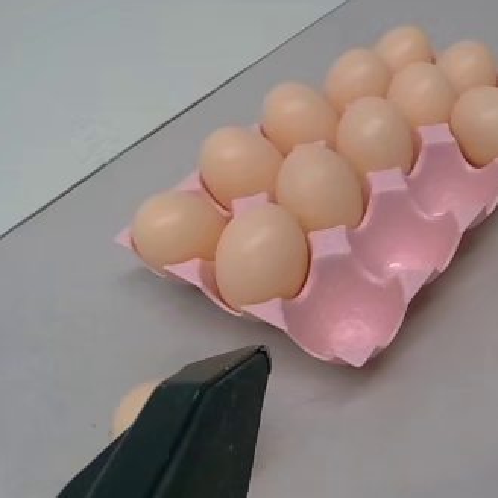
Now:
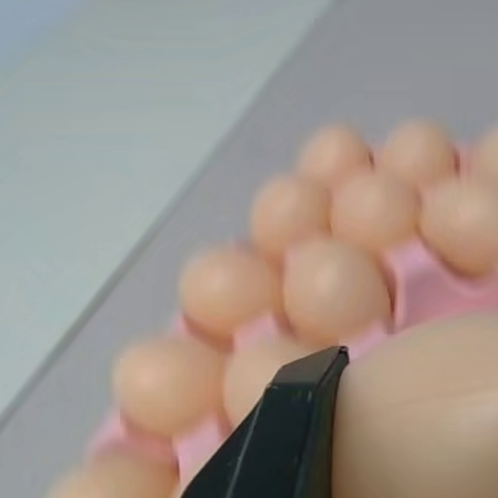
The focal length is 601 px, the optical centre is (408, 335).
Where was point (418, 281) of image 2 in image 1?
[437, 151]
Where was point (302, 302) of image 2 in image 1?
[350, 138]
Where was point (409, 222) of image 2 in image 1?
[445, 110]
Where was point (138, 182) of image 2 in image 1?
[240, 27]
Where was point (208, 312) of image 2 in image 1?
[280, 127]
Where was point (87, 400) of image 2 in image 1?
[165, 172]
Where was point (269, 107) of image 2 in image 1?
out of view
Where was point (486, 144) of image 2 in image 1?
out of view
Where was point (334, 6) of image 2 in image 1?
out of view
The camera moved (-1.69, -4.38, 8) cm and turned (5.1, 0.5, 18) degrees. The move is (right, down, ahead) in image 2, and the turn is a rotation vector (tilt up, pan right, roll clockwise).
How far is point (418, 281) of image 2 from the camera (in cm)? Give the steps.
Match in image 1: (437, 151)
Lens distortion: small
With the camera's turn undone = (437, 151) rotated by (-5.1, -0.5, -18) degrees = (383, 208)
Shift in y = 208 − 281 = -73 px
Pixels from centre = 208 − 335 = -127 px
Depth = (focal length × move down − pixels from centre × move ahead) ÷ shift = (601 × (-4.38) − (-127) × 8) ÷ (-73) = (-2632.38 − (-1016)) ÷ (-73) = -1616.38 ÷ (-73) = 22.1 cm
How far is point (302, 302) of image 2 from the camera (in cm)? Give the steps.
Match in image 1: (350, 138)
Lens distortion: small
With the camera's turn undone = (350, 138) rotated by (-5.1, -0.5, -18) degrees = (298, 222)
Shift in y = 222 − 302 = -80 px
Pixels from centre = 222 − 335 = -113 px
Depth = (focal length × move down − pixels from centre × move ahead) ÷ shift = (601 × (-4.38) − (-113) × 8) ÷ (-80) = (-2632.38 − (-904)) ÷ (-80) = -1728.38 ÷ (-80) = 21.6 cm
